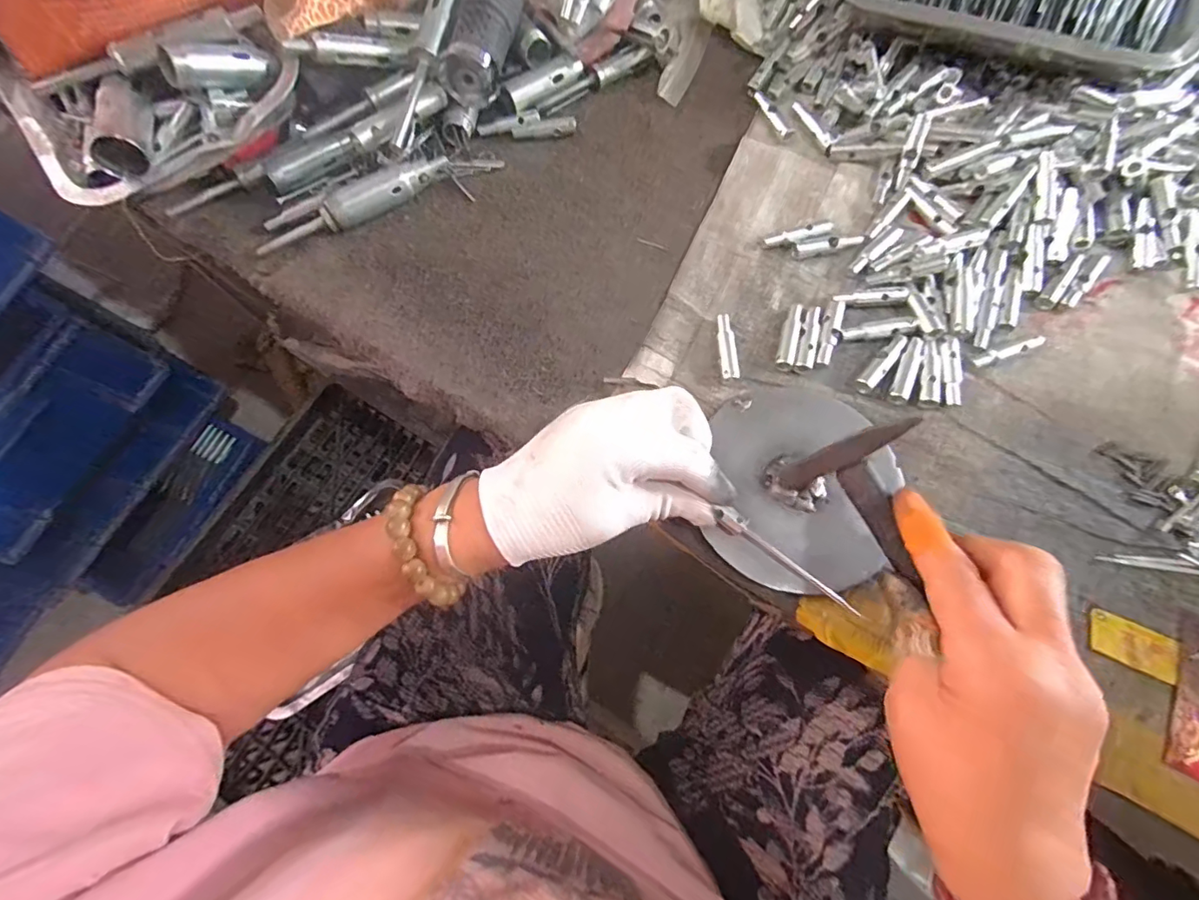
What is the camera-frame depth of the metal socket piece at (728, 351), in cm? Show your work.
Edges: (722, 314), (732, 380)
Physical size across the line of sight: about 4.5 cm
Apparent size = sqrt((732 - 722)^2 + (380 - 314)^2) = 67 px
Focal length: about 520 px
Distance = focal length * physical size / apparent size = 520 * 4.5 / 67 = 34.9 cm
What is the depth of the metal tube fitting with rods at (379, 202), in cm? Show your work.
Edges: (257, 255), (496, 159)
Physical size across the line of sight: about 19.5 cm
Apparent size = sqrt((496 - 257)^2 + (255 - 159)^2) = 258 px
Distance = focal length * physical size / apparent size = 520 * 19.5 / 258 = 39.3 cm
